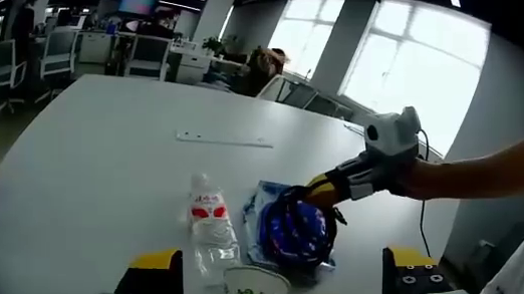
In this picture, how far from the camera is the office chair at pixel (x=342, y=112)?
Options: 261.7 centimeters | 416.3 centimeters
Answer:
261.7 centimeters
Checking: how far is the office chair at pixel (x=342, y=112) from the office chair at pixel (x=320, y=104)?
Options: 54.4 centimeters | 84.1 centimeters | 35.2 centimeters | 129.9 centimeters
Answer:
35.2 centimeters
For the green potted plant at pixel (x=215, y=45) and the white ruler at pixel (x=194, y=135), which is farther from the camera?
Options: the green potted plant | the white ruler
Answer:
the green potted plant
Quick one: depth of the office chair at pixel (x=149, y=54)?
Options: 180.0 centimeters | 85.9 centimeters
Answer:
180.0 centimeters
